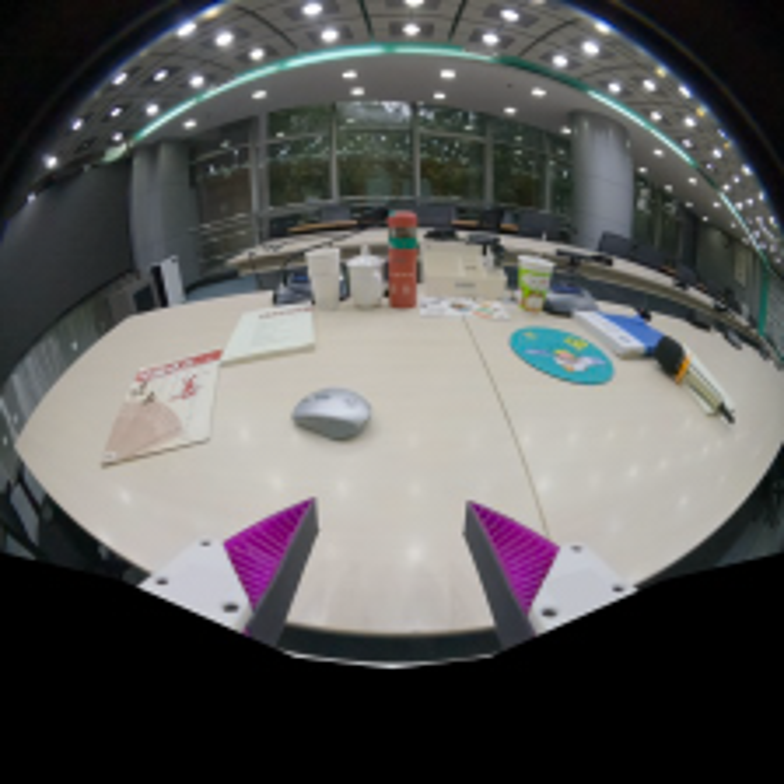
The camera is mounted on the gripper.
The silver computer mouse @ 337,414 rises 1.3 inches from the table.
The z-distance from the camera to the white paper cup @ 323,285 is 25.9 inches.
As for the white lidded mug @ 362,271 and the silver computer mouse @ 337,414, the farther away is the white lidded mug.
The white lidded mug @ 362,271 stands 4.7 inches high.
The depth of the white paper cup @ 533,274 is 24.0 inches.
